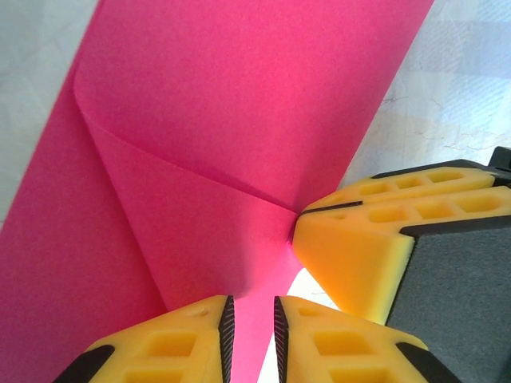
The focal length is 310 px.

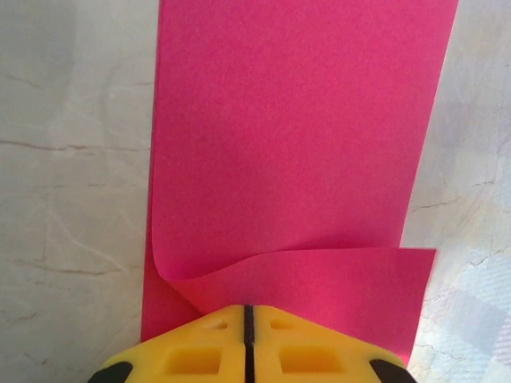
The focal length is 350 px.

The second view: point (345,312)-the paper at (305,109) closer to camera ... the paper at (305,109)
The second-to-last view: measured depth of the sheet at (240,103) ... 0.077 m
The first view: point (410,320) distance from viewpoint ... 0.083 m
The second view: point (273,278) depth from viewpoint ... 0.093 m
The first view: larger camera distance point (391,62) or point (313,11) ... point (391,62)
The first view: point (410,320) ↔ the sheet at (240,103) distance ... 0.072 m
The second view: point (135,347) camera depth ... 0.067 m
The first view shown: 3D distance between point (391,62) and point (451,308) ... 0.087 m
